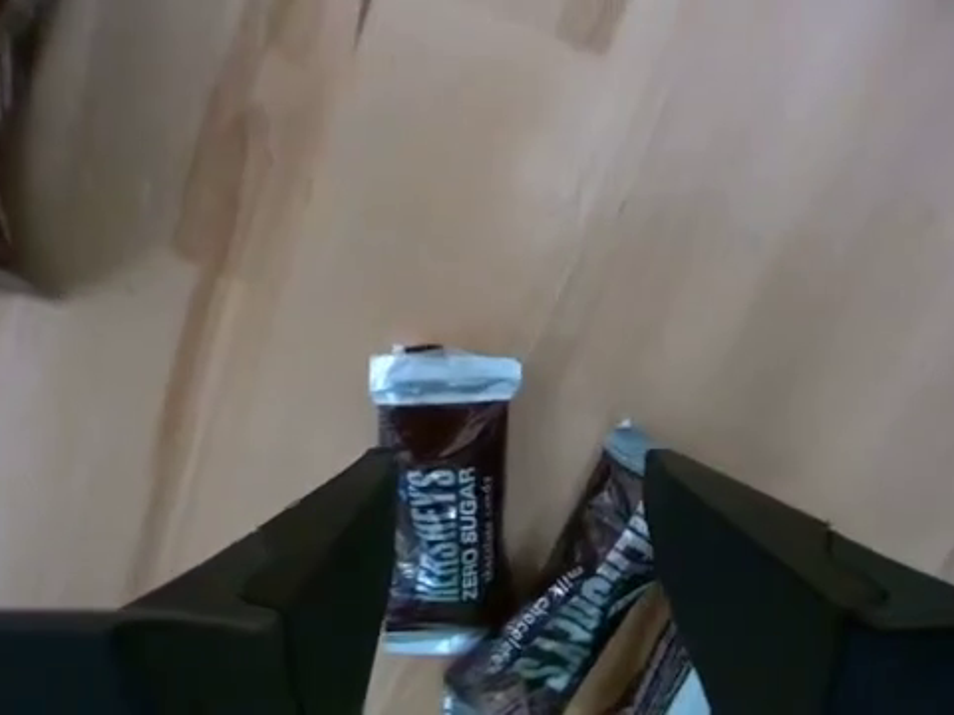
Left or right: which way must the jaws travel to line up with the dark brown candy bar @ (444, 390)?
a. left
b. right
a
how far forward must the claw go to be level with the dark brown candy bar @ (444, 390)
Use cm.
2.1 cm.
